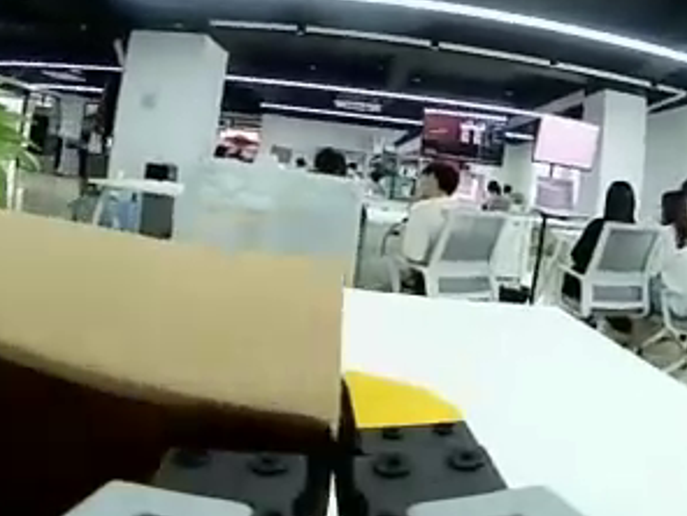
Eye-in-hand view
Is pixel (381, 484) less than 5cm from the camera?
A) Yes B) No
B
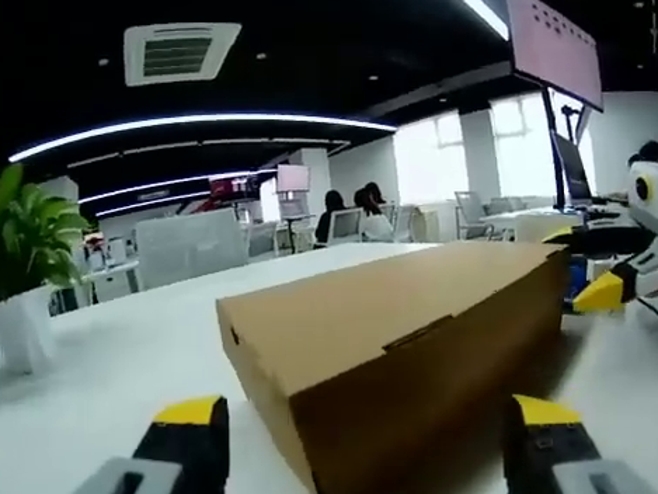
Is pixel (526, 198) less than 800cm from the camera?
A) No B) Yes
B
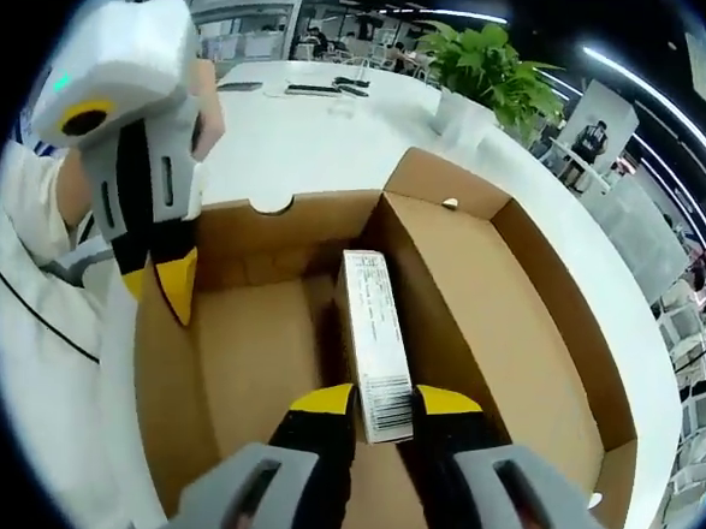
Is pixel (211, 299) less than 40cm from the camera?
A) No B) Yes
B
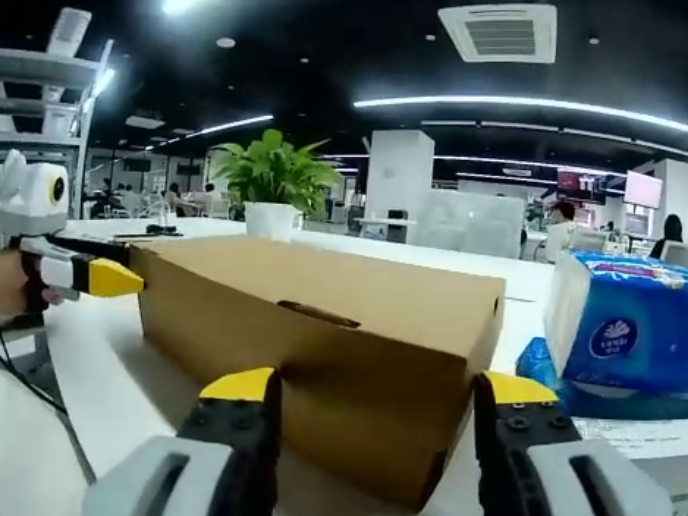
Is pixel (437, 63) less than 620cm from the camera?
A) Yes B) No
A
